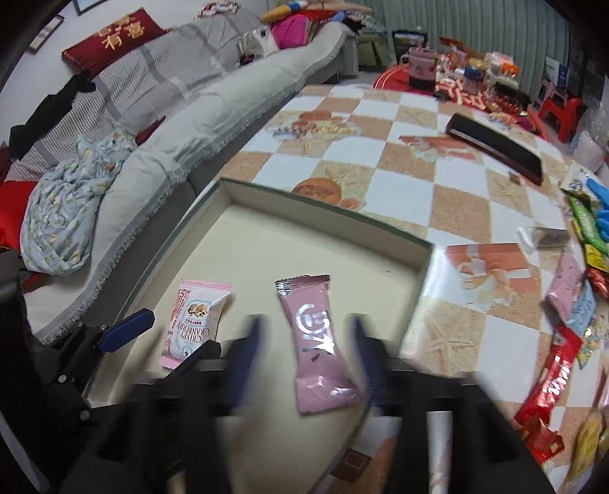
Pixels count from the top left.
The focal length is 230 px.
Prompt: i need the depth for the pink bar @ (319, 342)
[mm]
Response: 141

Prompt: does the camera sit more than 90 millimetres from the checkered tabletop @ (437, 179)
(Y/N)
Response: Y

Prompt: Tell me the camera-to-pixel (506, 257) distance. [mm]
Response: 155

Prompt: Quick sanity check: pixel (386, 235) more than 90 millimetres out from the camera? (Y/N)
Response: Y

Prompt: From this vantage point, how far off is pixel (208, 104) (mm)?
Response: 759

